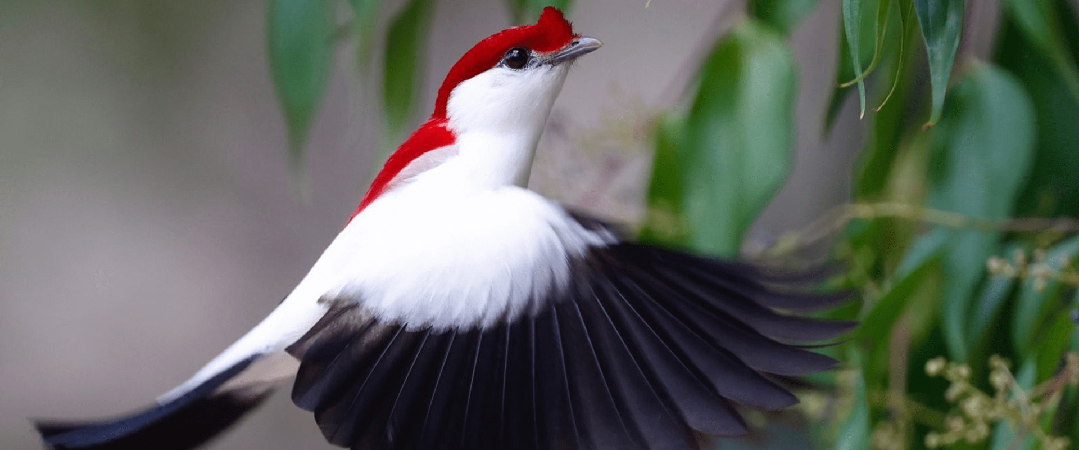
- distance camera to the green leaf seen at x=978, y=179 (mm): 388
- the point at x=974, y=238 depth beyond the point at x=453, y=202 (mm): 85
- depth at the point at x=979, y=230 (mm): 386
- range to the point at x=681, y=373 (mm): 302
